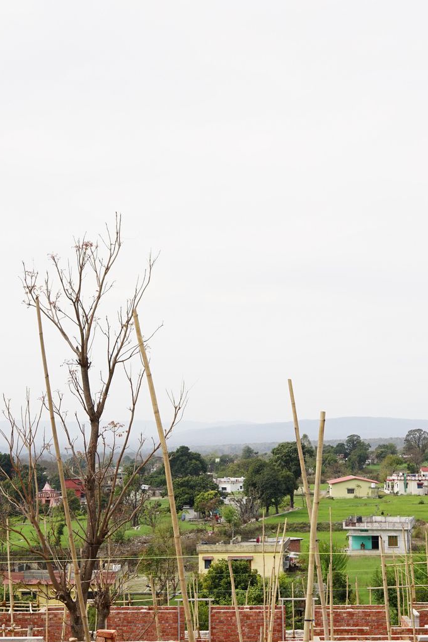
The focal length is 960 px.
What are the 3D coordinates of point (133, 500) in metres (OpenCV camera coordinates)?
(-1.20, 2.68, 14.35)

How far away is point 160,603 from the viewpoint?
29.3 metres

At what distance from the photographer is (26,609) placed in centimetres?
2000

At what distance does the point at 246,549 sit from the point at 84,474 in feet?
102

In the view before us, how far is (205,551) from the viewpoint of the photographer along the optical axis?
4240 centimetres

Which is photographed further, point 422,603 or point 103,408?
point 422,603

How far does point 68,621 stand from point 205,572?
1049 inches

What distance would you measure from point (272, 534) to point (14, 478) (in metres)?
49.4

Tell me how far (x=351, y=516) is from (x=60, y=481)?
64.1 m

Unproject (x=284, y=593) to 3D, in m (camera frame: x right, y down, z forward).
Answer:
(2.56, 9.92, 35.21)

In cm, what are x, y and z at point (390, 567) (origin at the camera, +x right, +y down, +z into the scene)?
(732, 1028, 4019)

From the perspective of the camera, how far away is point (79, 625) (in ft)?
38.8

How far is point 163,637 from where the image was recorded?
52.7 ft

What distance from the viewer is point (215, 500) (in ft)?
213

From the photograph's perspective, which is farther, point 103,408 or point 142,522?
point 142,522

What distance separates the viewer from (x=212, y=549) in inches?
1680

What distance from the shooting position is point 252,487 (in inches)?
2448

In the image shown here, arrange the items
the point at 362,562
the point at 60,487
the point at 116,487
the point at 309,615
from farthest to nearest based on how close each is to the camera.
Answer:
1. the point at 362,562
2. the point at 116,487
3. the point at 60,487
4. the point at 309,615

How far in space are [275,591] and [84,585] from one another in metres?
2.74

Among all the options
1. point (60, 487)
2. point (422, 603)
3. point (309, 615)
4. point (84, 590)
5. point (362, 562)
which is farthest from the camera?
point (362, 562)

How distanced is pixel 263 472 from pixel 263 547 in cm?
4909

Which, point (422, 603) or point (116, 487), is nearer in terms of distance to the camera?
point (116, 487)

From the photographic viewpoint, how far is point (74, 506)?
998 inches
